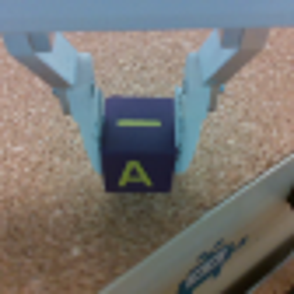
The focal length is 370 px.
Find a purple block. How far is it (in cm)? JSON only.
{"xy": [138, 148], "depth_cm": 18.1}
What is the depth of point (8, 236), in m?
0.199
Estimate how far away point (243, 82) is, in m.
0.276
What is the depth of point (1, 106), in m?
0.264
